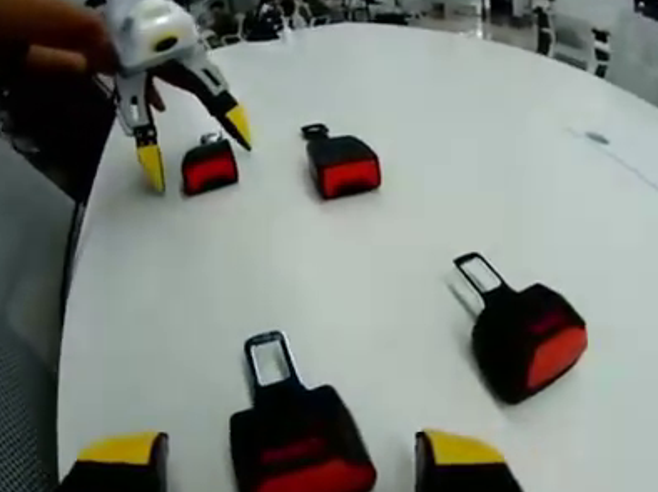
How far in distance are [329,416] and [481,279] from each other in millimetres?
125

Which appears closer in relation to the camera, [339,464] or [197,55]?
[339,464]

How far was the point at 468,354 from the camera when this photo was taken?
160 millimetres

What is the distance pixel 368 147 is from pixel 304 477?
235mm

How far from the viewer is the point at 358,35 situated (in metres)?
1.07

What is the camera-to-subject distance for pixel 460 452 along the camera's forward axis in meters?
0.08

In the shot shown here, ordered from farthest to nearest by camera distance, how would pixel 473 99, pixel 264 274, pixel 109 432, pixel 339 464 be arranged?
pixel 473 99 → pixel 264 274 → pixel 109 432 → pixel 339 464

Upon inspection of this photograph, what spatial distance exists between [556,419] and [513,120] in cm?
37.6

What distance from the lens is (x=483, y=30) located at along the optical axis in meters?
4.62

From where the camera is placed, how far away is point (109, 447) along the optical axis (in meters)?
0.08

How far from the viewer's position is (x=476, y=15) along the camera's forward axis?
14.989 feet

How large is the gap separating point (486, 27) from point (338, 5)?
7.989 ft

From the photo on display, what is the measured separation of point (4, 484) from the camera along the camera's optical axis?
0.08 metres

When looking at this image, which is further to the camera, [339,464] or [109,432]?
[109,432]

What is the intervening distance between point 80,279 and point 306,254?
0.602 ft

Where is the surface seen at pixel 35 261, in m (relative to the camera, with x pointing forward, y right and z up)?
(0.217, -0.238, -0.006)

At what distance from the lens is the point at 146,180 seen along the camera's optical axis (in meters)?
0.35

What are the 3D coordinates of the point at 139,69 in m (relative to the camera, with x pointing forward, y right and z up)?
(0.268, -0.169, 0.173)

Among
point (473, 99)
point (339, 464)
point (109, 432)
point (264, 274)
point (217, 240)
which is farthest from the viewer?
point (473, 99)

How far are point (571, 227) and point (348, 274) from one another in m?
0.18

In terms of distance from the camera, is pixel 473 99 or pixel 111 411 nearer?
pixel 111 411

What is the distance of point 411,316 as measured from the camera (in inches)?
7.15

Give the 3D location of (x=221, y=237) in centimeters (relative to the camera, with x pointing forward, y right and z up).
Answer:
(25.0, -7.8, 0.7)
